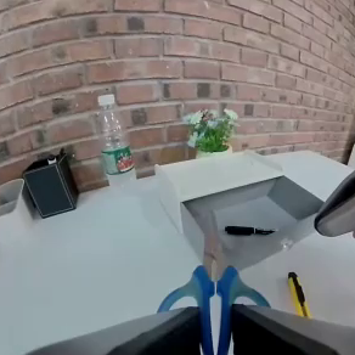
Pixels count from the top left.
The actual distance between pixel (325, 225) and pixel (107, 268) is close to 12 inches.
The range offset of pixel (191, 211) beyond pixel (325, 225) is 6 inches.
From the lens, pixel (141, 159) is about 21 inches away.
The depth of pixel (227, 173) exceeds that of pixel (107, 268) by 4 inches.
Between pixel (248, 226) and pixel (60, 301), the one that comes first in depth is pixel (60, 301).
